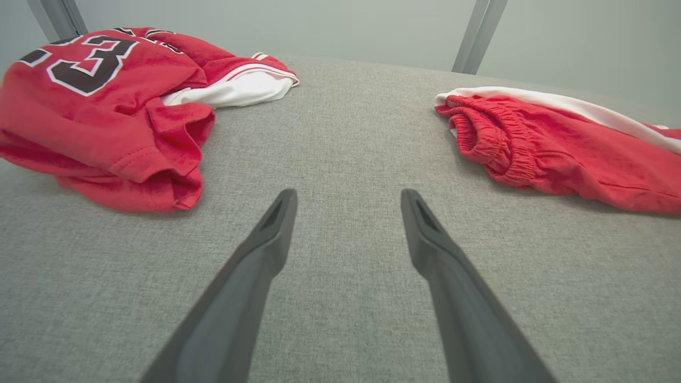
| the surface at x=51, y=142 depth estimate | 5.6in |
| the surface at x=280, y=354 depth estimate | 4.9in |
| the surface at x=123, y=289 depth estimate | 5.4in |
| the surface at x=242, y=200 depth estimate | 7.1in |
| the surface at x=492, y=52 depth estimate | 26.9in |
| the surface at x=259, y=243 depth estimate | 3.0in |
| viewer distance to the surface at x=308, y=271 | 6.0in |
